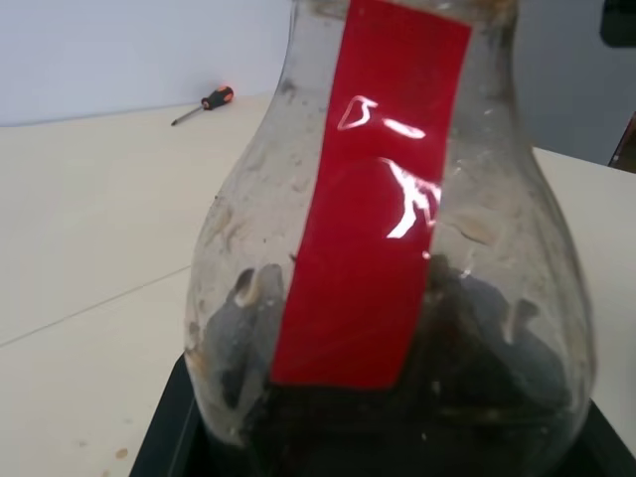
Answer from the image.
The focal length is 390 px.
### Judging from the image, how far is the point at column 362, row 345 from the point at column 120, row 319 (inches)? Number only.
7.8

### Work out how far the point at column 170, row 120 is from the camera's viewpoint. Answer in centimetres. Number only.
56.9

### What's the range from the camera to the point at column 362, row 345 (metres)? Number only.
0.079

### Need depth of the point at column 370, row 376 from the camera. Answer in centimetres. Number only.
6.8

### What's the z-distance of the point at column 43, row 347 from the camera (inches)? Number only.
8.2

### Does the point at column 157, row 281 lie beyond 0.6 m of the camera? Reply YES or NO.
NO

